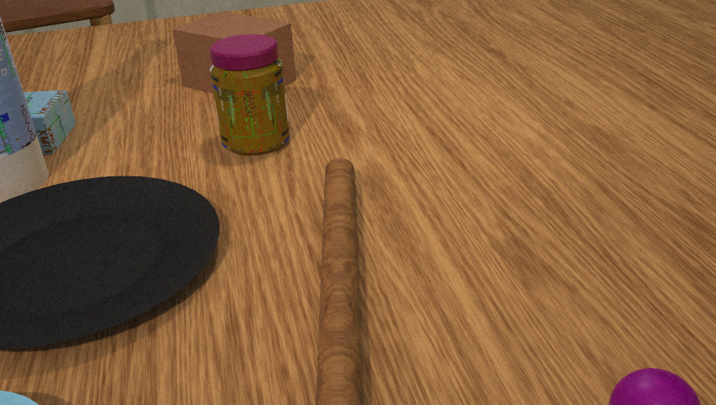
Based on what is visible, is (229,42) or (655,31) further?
(655,31)

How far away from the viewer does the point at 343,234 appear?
492mm

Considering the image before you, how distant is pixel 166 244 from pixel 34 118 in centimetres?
23.8

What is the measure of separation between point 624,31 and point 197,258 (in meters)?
0.67

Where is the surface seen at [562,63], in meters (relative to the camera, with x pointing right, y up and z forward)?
(0.239, 0.162, 0.827)

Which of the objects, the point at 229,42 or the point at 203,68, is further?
the point at 203,68

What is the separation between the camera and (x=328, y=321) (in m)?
0.41

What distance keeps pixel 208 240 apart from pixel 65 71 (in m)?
0.49

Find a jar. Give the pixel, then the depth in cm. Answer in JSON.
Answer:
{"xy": [249, 94], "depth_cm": 62.2}

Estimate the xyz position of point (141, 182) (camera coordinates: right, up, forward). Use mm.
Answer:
(-182, 17, 595)

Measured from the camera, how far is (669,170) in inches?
23.52

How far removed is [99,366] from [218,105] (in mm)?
287

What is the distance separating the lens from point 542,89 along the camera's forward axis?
2.507ft

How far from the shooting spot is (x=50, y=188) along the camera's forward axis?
1.942 feet

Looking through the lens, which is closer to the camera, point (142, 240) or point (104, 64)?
point (142, 240)

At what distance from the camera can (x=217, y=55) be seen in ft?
2.01

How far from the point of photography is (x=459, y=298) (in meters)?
0.47

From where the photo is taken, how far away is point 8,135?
1.925 feet
